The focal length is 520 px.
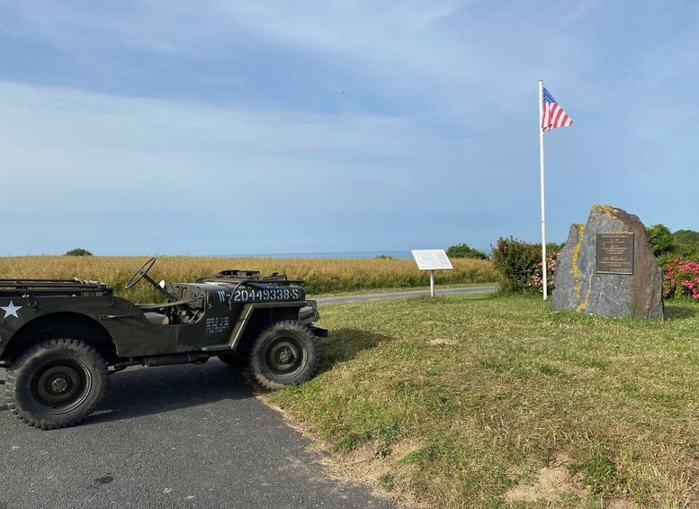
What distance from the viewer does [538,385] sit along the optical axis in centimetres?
515

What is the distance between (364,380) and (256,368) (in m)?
1.23

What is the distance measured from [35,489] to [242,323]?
2.46m

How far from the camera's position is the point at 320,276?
2506cm

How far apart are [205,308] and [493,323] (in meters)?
5.30

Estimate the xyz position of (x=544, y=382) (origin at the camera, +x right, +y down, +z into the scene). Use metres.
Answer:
(1.96, 1.28, 5.25)

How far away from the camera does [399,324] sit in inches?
354

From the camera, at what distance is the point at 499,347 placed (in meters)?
7.04

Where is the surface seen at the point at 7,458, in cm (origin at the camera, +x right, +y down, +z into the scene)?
(-274, 163, 419)

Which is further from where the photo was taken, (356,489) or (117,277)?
(117,277)

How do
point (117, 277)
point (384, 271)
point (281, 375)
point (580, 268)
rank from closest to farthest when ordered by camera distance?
point (281, 375) < point (580, 268) < point (117, 277) < point (384, 271)

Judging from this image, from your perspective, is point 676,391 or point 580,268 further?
point 580,268

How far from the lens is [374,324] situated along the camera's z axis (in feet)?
30.0

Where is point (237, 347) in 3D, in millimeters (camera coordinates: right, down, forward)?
(-1250, 1030, 5816)

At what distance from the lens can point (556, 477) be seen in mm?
3529

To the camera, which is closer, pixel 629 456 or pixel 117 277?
pixel 629 456

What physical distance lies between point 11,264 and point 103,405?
20036 millimetres

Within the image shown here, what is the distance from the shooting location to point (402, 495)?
11.7 ft

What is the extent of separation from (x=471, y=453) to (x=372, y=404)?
1.30 metres

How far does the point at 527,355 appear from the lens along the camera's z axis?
655cm

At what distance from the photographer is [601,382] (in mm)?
5312

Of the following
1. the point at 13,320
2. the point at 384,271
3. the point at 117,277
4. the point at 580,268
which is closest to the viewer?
the point at 13,320

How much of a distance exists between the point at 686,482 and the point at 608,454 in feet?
1.56
